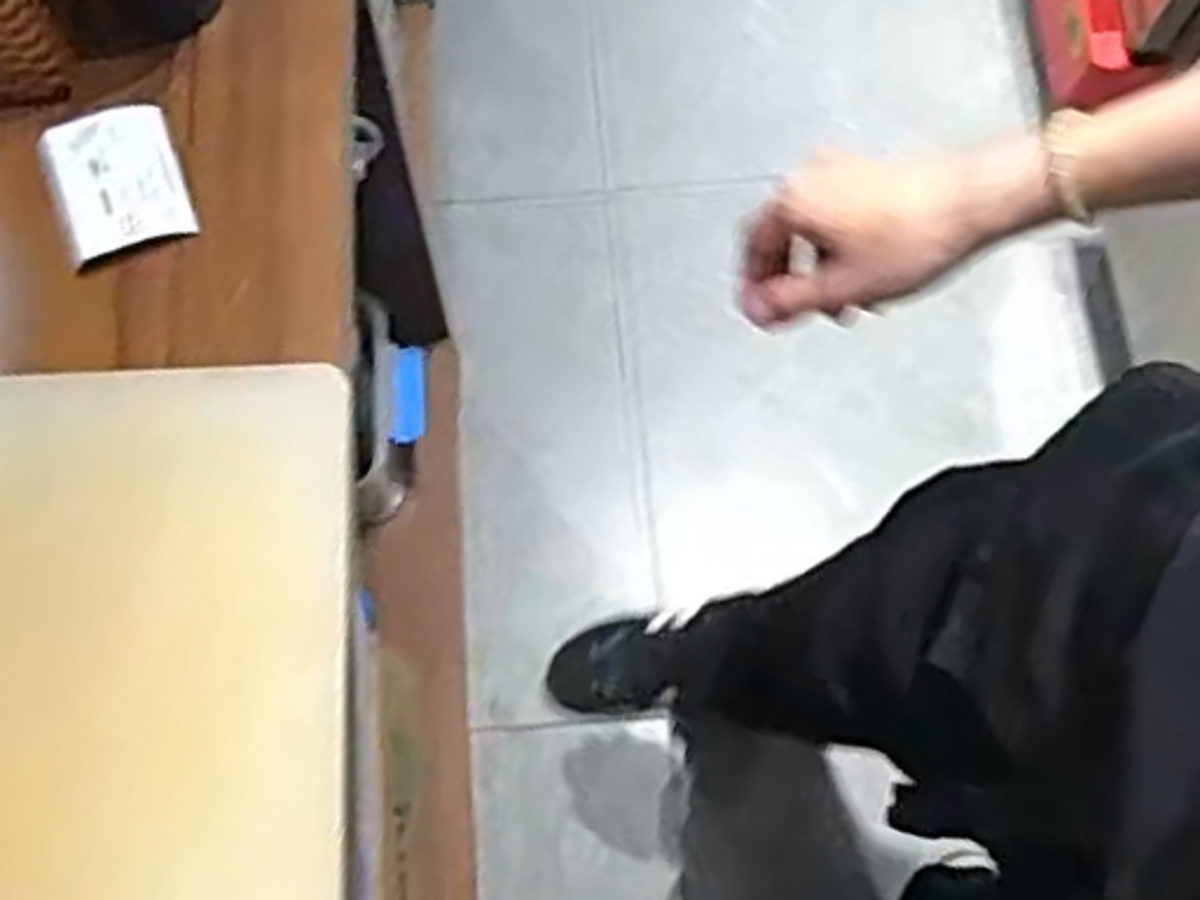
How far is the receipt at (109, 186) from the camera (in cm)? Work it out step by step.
Edge pixels: (97, 110), (139, 248)
Physical size ≈ 7.4 cm
Size in the image = √((139 − 97)² + (248 − 110)²) = 144 px
Focal length ≈ 1340 px
Distance = focal length × physical size ÷ size in the image = 1340 × 7.4 ÷ 144 = 68.9 cm
